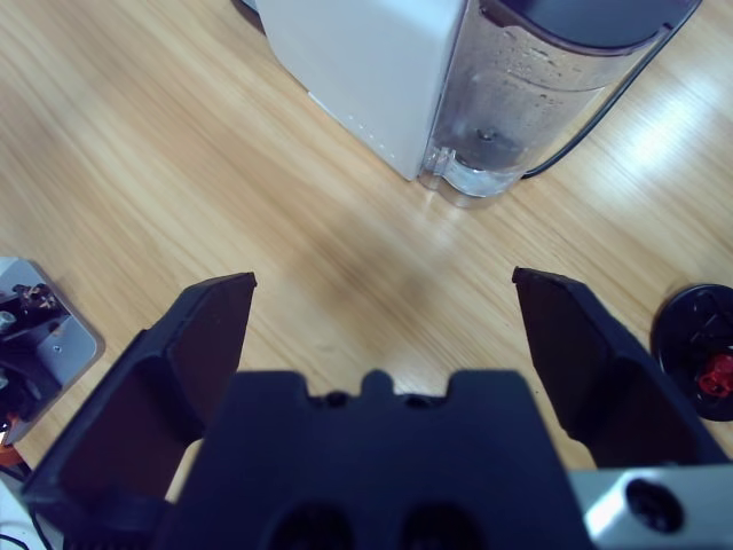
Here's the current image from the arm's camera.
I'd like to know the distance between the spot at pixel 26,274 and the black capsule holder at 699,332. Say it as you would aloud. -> Twenty-one inches
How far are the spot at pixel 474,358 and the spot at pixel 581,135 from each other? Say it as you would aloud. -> Nine inches
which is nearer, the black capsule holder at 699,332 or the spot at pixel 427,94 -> The spot at pixel 427,94
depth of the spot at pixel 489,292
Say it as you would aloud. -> Eleven inches
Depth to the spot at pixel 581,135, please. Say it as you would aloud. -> Twelve inches
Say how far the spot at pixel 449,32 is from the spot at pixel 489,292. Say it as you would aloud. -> Seven inches
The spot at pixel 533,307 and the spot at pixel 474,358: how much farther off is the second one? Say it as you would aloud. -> Six inches
